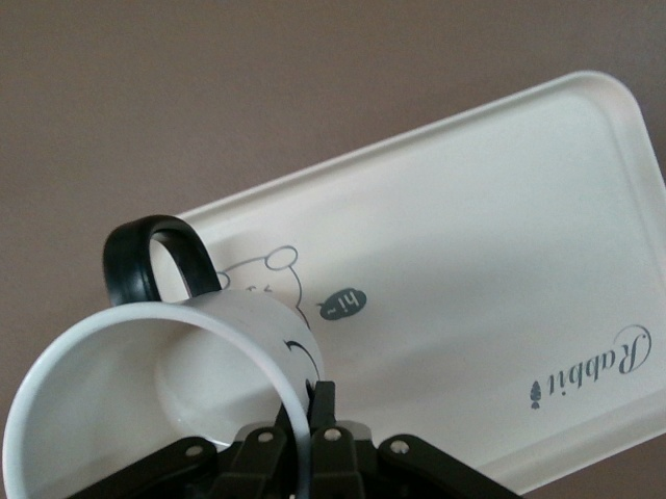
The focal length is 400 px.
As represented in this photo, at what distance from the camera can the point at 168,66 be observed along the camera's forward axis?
0.230 m

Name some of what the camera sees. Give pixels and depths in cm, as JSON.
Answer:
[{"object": "tray", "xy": [500, 260], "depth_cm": 24.5}, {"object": "cup", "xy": [156, 405], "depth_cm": 16.9}]

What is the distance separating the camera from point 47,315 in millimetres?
227

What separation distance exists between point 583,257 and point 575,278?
0.014 metres

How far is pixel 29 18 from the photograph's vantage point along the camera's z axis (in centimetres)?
22.5

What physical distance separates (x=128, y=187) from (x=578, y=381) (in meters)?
0.296

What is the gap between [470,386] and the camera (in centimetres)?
24.4

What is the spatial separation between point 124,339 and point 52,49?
0.616ft

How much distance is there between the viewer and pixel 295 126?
0.236 metres

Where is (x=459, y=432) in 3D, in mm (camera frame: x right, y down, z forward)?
(75, 109, 244)

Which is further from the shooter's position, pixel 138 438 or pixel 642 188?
pixel 642 188

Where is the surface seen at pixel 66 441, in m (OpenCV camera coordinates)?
(-0.089, 0.062, 0.132)

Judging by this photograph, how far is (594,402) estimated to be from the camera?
252mm

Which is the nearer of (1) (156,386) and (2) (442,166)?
(1) (156,386)

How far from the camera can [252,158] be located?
23.4 cm

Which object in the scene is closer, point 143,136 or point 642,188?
point 143,136

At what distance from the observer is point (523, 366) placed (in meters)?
0.248

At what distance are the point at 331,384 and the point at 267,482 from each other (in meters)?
0.066
